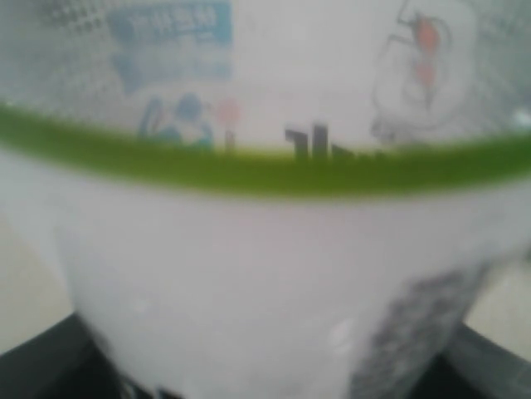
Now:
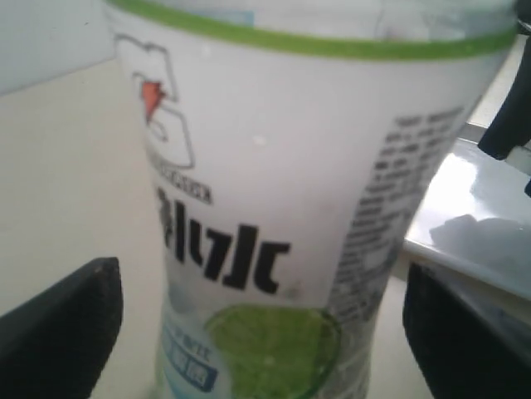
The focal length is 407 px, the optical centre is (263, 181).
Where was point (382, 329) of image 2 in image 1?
out of view
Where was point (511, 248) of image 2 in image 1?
out of view
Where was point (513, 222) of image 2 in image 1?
out of view
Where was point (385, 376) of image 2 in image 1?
out of view
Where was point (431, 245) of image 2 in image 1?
out of view
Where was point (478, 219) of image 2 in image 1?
out of view
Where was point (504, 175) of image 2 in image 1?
out of view
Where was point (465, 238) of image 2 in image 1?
out of view
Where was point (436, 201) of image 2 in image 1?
out of view
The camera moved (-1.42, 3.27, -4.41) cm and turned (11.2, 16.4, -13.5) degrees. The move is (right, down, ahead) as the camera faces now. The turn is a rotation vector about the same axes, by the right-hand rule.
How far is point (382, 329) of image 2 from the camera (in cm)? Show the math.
Same point in image 1: out of view, so can't triangulate
Depth by eye ≈ 18.3 cm
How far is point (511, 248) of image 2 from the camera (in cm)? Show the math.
Same point in image 1: out of view, so can't triangulate
Depth by eye ≈ 23.5 cm
